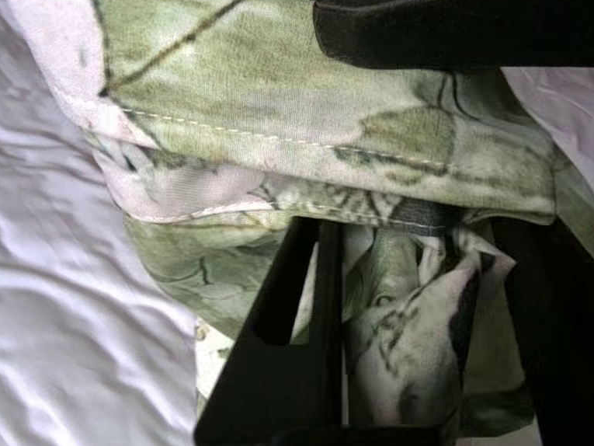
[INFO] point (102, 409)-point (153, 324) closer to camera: point (102, 409)
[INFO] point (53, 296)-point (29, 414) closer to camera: point (29, 414)
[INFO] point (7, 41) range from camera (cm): 69
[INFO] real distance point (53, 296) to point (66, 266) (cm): 3
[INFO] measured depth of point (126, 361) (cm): 43
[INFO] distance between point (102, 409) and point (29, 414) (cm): 4
